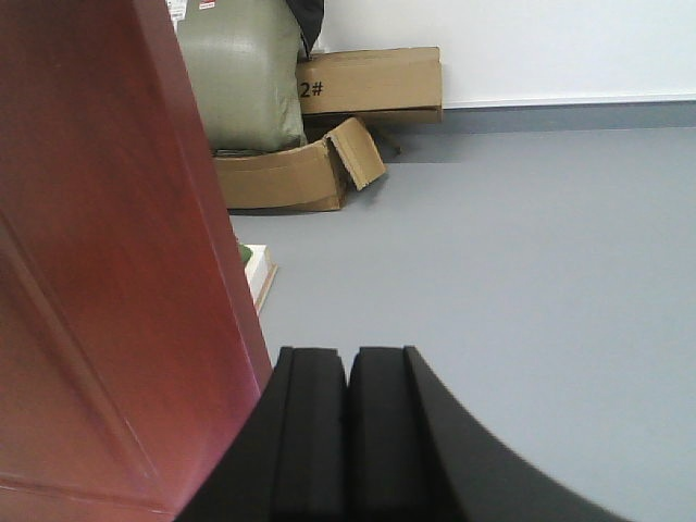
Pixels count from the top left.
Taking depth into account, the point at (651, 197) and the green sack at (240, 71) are 134 cm apart.
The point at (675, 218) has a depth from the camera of 162 cm.
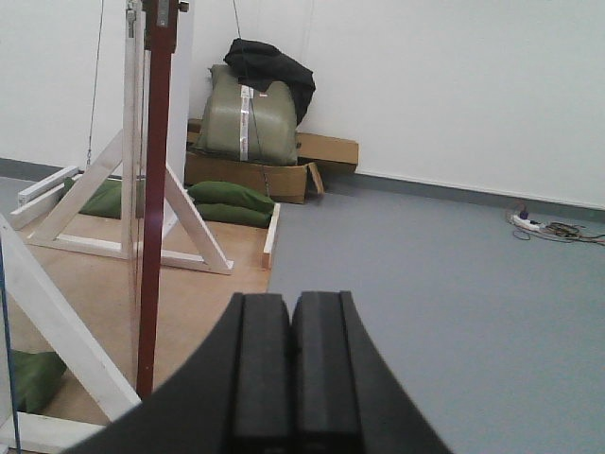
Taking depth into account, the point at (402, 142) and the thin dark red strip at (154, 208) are 267 cm apart.
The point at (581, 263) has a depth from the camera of 271 cm.
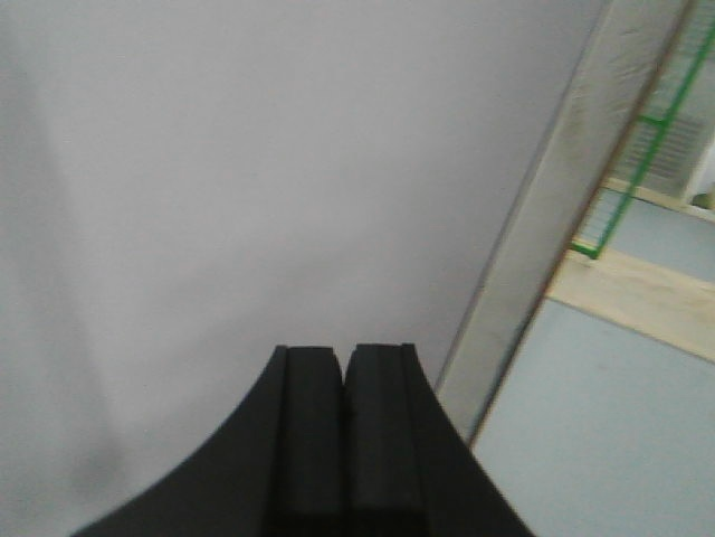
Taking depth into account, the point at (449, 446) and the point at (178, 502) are 4 cm apart.
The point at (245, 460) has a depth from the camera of 8 cm.
